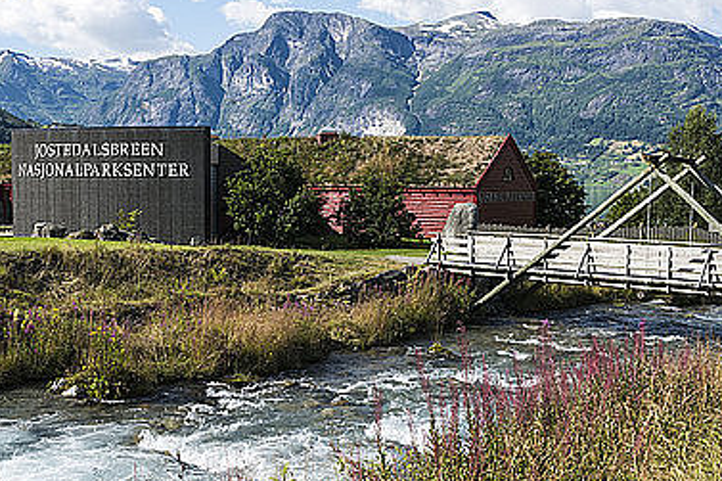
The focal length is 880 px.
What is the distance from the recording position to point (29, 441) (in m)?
14.4

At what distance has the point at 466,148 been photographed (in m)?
43.8

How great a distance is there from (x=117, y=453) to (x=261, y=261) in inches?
557

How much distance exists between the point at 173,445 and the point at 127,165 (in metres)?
21.3

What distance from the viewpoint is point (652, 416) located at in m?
10.2

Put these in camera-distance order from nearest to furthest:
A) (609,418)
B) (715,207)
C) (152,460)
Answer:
1. (609,418)
2. (152,460)
3. (715,207)

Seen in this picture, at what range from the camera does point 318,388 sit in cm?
1862

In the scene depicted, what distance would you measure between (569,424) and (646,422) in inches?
34.3

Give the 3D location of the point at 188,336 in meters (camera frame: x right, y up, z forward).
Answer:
(-3.94, -2.19, 19.82)

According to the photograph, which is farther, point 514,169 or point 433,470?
point 514,169

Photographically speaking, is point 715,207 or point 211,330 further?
point 715,207

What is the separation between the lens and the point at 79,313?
2062 cm

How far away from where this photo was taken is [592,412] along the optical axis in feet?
34.0

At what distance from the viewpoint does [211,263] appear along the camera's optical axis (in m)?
26.5

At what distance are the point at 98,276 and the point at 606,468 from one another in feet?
59.4

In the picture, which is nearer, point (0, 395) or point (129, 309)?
point (0, 395)

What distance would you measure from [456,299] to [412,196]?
1531 centimetres

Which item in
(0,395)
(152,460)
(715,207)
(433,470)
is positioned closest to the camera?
(433,470)

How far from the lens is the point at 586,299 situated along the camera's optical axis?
32.3m

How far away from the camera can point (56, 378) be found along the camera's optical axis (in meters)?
18.7

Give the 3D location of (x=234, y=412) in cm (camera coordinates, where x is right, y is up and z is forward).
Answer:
(-241, -329, 1651)

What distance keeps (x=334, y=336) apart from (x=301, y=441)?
27.9 ft

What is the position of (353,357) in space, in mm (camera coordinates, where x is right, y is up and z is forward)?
(-196, -2955, 22020)
